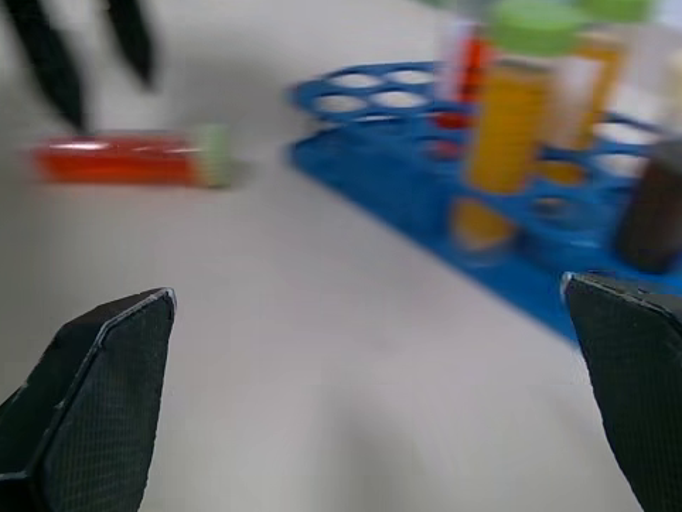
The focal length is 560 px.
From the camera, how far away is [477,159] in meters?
0.252

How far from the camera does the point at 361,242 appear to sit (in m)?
0.293

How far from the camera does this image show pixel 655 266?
0.217 metres

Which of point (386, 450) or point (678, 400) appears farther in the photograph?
point (386, 450)

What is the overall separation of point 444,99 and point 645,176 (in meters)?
0.144

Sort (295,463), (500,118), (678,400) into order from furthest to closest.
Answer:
(500,118)
(295,463)
(678,400)

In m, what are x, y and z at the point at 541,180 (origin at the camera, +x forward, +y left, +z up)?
(0.260, -0.090, 0.034)

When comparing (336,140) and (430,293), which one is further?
(336,140)

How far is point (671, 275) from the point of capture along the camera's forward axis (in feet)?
0.721

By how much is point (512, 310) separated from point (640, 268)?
5.8 centimetres

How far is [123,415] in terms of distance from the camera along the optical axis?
0.243ft

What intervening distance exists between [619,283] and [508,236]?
0.183 m

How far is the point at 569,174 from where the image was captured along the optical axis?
0.278 m

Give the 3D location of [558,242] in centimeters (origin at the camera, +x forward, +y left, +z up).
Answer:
(23.4, -8.8, 0.5)

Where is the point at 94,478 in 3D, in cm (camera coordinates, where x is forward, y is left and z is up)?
(6.4, 2.9, -2.6)

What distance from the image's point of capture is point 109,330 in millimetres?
71

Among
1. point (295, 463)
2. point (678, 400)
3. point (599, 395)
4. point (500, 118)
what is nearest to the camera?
point (678, 400)

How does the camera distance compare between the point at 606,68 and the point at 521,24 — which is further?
the point at 606,68

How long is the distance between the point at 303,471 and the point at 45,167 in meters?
0.225

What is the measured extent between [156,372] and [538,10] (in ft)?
0.666

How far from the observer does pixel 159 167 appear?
30.6 cm

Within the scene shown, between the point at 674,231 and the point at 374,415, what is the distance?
5.02 inches

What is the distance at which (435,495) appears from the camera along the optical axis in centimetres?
18.3
